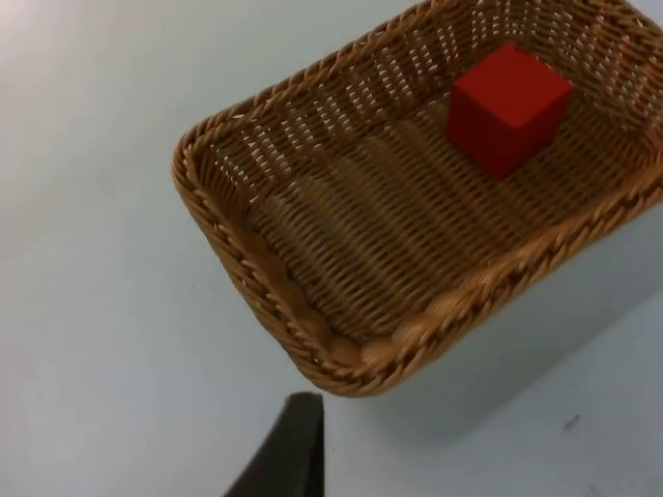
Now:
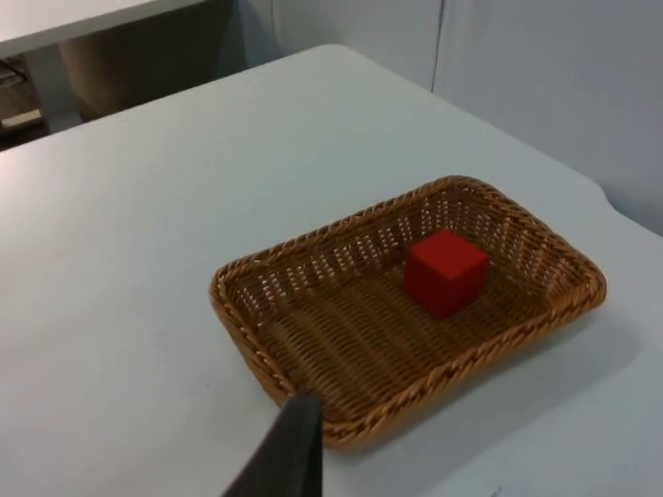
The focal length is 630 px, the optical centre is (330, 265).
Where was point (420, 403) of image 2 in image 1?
[472, 324]
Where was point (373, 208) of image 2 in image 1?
[402, 17]
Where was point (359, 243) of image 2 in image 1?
[383, 73]
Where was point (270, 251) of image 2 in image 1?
[256, 100]
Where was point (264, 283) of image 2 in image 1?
[252, 146]
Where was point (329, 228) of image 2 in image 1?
[338, 56]
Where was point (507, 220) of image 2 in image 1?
[598, 20]
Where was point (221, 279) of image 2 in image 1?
[187, 150]
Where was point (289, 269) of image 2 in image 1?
[285, 123]
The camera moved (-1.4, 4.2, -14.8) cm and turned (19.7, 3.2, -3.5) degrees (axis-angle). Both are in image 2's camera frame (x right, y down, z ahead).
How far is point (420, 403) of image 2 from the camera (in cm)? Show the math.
Same point in image 1: (472, 324)
Lens distortion: small
Without the rotation = (472, 324) rotated by (-19.7, -3.2, 3.5) degrees = (436, 566)
Parallax in y = 566 - 403 = 163 px
Pixels from centre = 566 - 265 = 301 px
Depth = (focal length × move down - pixels from centre × move ahead) / parallax = (630 × 4.2 - 301 × (-14.8)) / 163 = (2646 - (-4454.8)) / 163 = 7100.8 / 163 = 43.6 cm
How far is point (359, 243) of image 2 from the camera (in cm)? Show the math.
Same point in image 1: (383, 73)
Lens distortion: small
Without the rotation = (383, 73) rotated by (-19.7, -3.2, 3.5) degrees = (351, 298)
Parallax in y = 298 - 243 = 55 px
Pixels from centre = 298 - 265 = 33 px
Depth = (focal length × move down - pixels from centre × move ahead) / parallax = (630 × 4.2 - 33 × (-14.8)) / 55 = (2646 - (-488.4)) / 55 = 3134.4 / 55 = 57.0 cm
